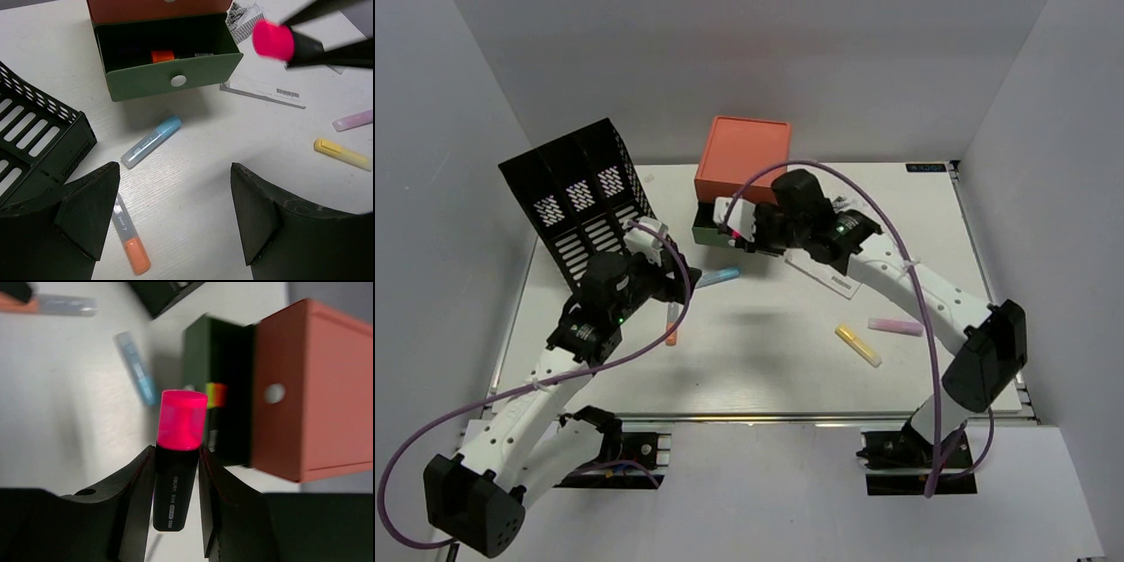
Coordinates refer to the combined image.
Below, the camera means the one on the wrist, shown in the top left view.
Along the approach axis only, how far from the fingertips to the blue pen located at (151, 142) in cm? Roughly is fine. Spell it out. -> fifteen centimetres
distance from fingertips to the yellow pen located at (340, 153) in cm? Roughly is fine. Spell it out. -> forty-one centimetres
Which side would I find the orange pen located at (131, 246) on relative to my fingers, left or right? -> left
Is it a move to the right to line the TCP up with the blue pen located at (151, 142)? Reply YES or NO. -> NO
